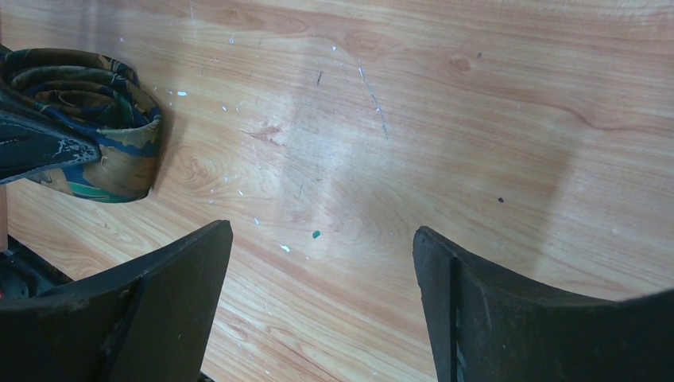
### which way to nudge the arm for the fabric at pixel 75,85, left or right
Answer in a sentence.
To line up with the fabric at pixel 75,85, the gripper must shift left.

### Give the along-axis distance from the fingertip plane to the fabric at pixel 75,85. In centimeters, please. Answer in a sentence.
The axial distance from the jaws to the fabric at pixel 75,85 is 10.7 centimeters.

